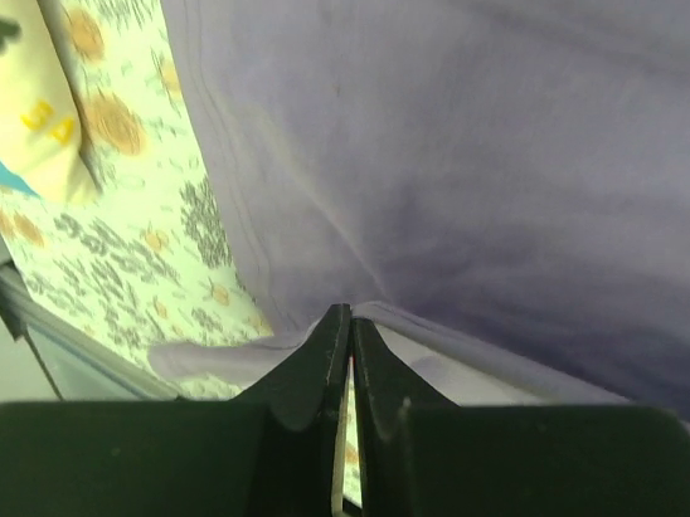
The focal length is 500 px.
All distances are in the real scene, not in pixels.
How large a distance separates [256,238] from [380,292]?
6.3cm

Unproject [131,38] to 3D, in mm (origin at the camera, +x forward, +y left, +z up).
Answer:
(189, 81, 84)

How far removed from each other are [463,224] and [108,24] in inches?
6.11

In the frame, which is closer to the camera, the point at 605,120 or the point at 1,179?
the point at 605,120

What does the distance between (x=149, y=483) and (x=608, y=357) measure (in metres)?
0.170

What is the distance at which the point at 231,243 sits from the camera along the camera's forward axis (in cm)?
23.5

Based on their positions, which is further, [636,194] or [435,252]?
[435,252]

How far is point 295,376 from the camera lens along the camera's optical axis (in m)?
0.091

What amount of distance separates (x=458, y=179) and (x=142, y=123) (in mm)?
142

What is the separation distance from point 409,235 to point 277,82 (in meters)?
0.069

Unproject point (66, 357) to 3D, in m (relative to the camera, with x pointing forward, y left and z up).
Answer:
(0.483, 0.273, -0.097)

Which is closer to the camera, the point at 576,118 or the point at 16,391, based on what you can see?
the point at 576,118

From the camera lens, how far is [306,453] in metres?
0.046

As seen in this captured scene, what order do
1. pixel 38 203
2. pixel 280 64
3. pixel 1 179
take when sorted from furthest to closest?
pixel 38 203 > pixel 1 179 > pixel 280 64

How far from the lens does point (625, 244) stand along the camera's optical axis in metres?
0.140

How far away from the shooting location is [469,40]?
0.423ft

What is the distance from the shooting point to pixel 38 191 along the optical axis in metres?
0.241

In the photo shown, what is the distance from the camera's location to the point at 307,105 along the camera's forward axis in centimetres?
16.6

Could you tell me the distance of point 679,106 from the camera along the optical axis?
114 millimetres

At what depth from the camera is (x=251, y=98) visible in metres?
0.177

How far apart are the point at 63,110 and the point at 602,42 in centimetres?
21.2

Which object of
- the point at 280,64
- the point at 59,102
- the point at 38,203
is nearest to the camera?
the point at 280,64

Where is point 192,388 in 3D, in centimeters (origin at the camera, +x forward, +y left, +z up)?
(36.7, 11.3, -9.6)
